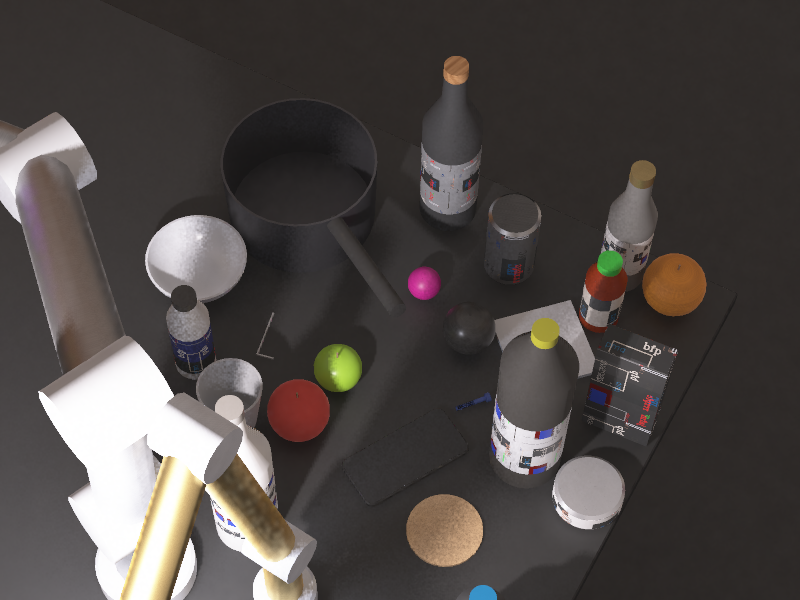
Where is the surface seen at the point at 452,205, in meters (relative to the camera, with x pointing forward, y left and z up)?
(2.238, -0.068, 0.122)

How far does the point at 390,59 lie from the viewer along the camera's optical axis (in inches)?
142.48

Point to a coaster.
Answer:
[444, 530]

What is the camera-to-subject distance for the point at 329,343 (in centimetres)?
220.1

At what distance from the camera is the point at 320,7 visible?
3689mm

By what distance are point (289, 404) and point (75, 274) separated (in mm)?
435

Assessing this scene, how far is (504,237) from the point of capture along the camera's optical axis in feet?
7.058

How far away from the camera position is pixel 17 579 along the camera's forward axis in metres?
2.034

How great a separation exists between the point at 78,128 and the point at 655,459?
130.8cm

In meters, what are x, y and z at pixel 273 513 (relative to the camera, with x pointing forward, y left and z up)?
(1.744, 0.128, -0.215)

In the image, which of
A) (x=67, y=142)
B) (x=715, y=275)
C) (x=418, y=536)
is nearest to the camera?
(x=67, y=142)

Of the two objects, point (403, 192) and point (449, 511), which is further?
point (403, 192)

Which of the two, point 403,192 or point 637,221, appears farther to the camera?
point 403,192

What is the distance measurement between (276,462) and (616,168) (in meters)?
1.559

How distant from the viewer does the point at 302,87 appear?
3579 millimetres

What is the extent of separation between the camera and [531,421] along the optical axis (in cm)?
194.7

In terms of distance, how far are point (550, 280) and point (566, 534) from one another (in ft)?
1.169

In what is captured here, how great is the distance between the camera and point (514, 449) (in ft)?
6.624

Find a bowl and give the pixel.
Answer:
(196, 257)
